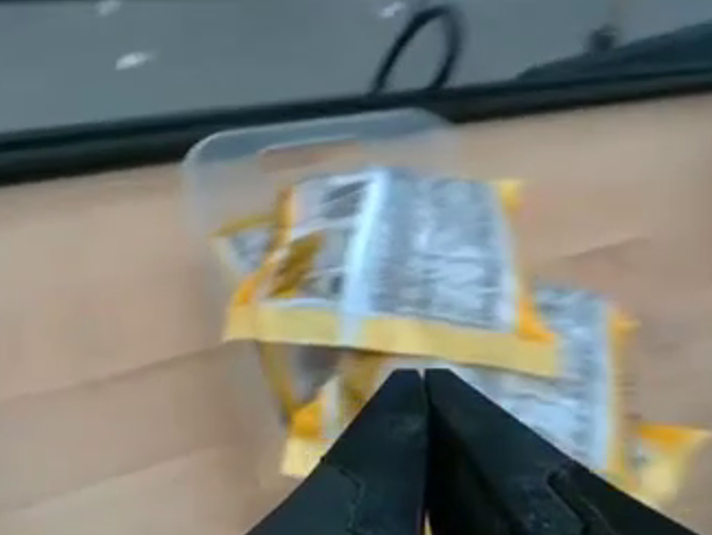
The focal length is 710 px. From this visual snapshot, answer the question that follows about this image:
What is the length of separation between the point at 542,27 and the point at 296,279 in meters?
2.005

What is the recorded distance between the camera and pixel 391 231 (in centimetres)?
26.8

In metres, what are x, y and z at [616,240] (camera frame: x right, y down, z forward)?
(0.173, -0.018, 0.467)

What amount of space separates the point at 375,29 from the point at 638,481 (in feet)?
5.663

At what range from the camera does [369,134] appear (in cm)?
43.5

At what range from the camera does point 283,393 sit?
259 mm

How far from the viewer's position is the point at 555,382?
0.248 meters

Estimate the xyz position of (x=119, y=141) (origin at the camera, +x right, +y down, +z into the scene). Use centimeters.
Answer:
(-12.5, -6.6, 37.6)

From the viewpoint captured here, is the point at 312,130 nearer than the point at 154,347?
No

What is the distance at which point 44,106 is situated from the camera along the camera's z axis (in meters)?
1.419

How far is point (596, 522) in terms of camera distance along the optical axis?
6.0 centimetres

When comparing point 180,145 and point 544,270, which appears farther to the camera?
point 544,270

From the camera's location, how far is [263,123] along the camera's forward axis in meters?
0.411

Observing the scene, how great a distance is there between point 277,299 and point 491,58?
178.5 centimetres

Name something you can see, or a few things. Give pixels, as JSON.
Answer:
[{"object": "clear plastic tub", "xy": [244, 163]}]

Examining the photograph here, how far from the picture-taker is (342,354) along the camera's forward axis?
25.4cm

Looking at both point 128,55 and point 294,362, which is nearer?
point 294,362

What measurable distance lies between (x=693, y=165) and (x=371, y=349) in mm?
392
